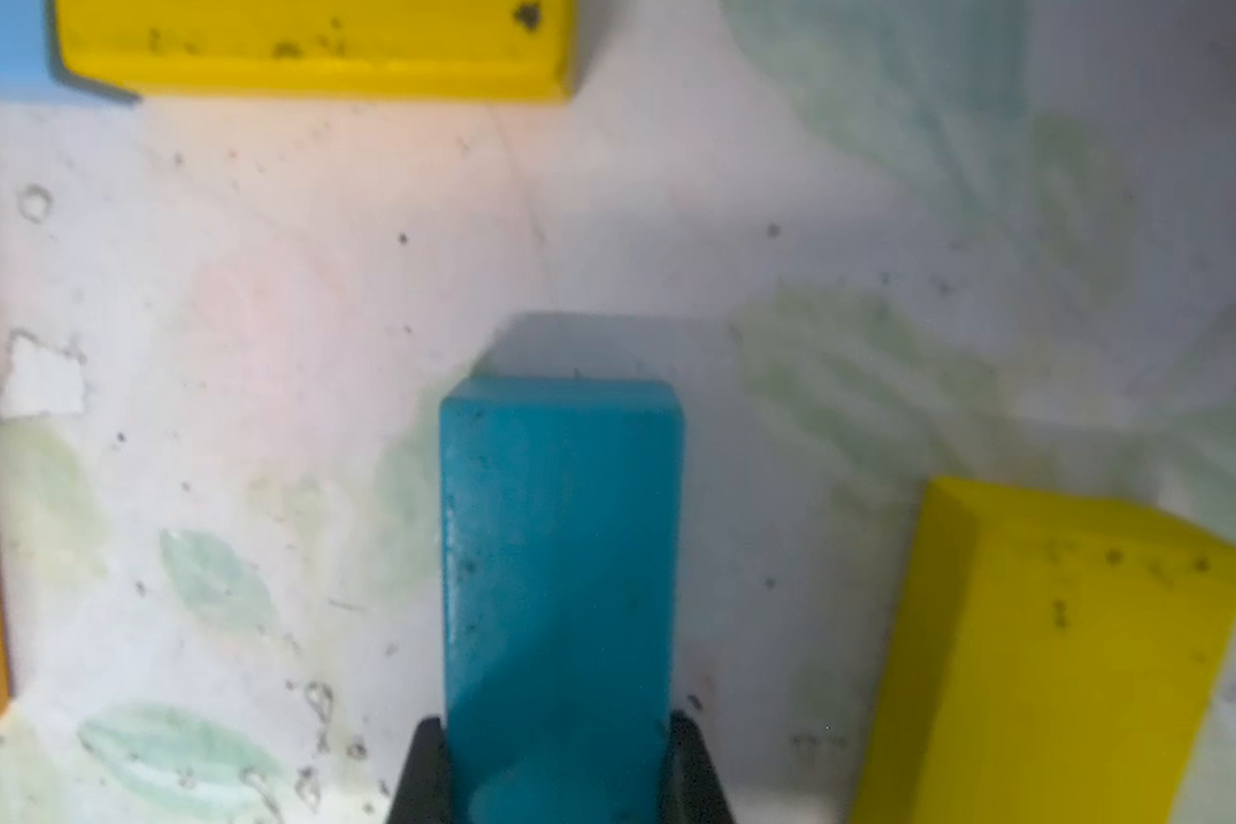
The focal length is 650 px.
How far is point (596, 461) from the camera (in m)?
0.076
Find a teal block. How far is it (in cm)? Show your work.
Location: (559, 454)
Edge pixels: (446, 654), (671, 654)
Span in pixels = 671 − 446 = 225 px
Real span ≈ 2.8 cm
Distance from the camera = focal length × real span / span in pixels = 650 × 2.8 / 225 = 8.1 cm
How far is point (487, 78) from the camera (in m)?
0.071
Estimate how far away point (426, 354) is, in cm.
9.2
